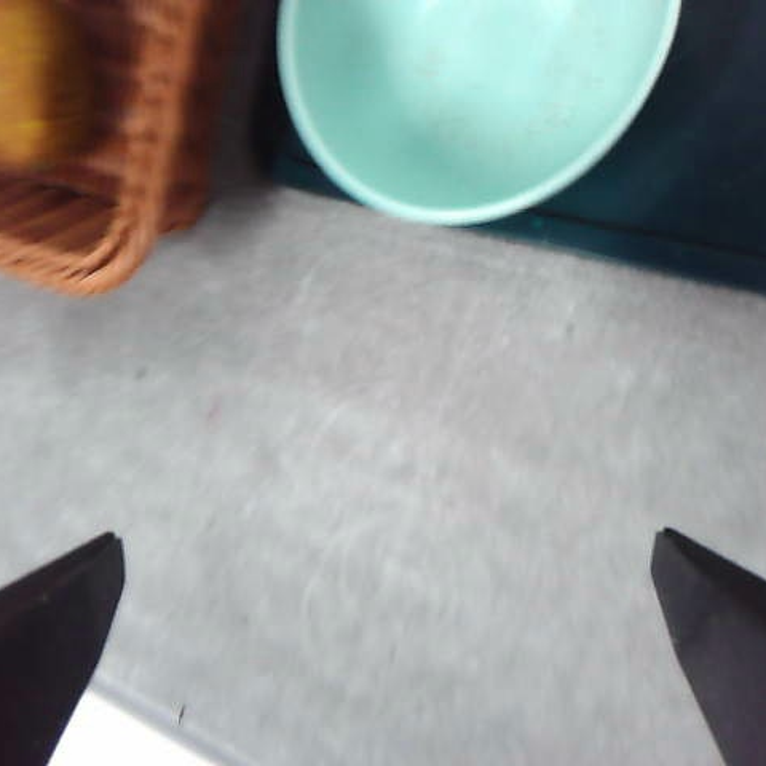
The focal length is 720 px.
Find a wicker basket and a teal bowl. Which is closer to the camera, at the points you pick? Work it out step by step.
Wicker basket: pixel (72, 230), depth ≈ 29.1 cm
Teal bowl: pixel (447, 110), depth ≈ 25.9 cm
Depths: 25.9 < 29.1
Answer: teal bowl
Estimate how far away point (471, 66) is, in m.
0.26
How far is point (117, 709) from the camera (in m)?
0.36
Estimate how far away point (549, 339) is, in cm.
26.0
